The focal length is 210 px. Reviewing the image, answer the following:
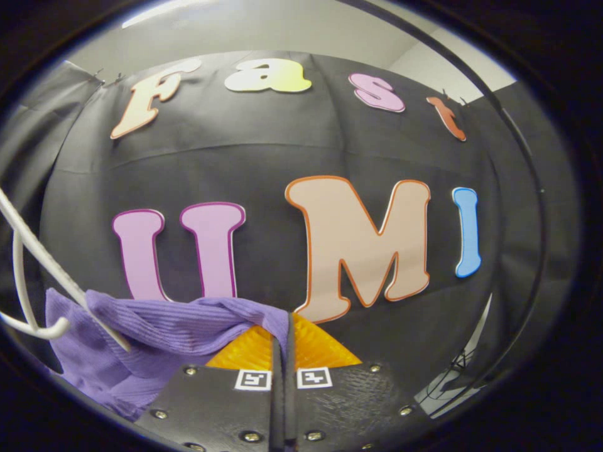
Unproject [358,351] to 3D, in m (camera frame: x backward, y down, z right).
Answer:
(-0.324, 0.288, 0.125)

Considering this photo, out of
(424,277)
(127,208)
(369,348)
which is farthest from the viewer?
(424,277)

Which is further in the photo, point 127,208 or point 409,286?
point 409,286

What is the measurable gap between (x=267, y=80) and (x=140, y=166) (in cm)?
39.1

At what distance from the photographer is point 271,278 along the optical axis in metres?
0.304

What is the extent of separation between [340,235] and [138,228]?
1.184ft

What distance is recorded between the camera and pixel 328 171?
1.134 ft

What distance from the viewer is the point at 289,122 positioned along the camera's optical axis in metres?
0.360

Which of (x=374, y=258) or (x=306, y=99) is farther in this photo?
(x=306, y=99)

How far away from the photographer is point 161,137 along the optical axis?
0.307 m

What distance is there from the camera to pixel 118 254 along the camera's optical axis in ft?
0.929

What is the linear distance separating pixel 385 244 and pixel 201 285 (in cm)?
33.1

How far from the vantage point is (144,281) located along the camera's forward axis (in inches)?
10.53

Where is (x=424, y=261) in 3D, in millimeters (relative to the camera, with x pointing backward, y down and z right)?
(-377, 85, 274)

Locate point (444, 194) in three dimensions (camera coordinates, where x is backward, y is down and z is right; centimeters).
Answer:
(-42.3, -9.5, 37.6)

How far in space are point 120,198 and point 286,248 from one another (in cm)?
35.4

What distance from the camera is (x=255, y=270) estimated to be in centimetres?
30.2

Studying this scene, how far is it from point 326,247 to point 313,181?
0.119m

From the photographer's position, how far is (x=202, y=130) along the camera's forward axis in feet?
1.057

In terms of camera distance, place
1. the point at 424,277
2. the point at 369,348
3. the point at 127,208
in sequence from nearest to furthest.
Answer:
1. the point at 127,208
2. the point at 369,348
3. the point at 424,277

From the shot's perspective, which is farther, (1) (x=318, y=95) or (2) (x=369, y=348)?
(1) (x=318, y=95)

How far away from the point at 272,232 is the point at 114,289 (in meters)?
0.384

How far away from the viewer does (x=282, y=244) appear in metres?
0.311
